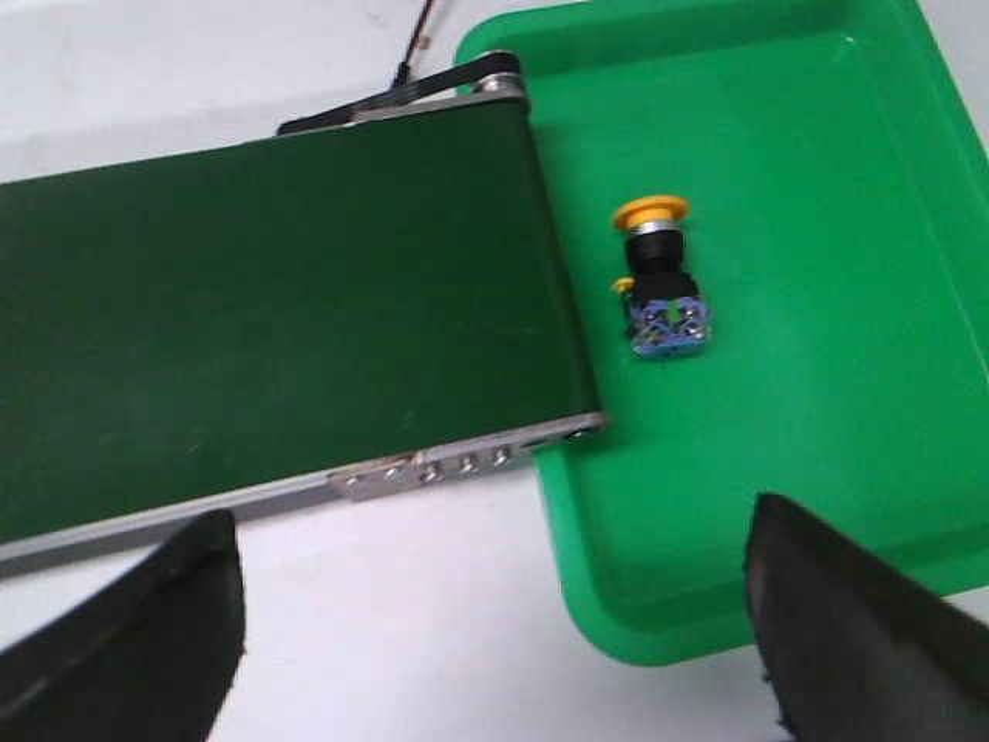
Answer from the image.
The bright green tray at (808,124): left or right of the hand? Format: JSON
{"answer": "right"}
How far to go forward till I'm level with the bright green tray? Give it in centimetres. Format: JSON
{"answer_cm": 35.0}
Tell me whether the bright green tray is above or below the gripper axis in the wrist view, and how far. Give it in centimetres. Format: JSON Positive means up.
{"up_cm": 4.0}
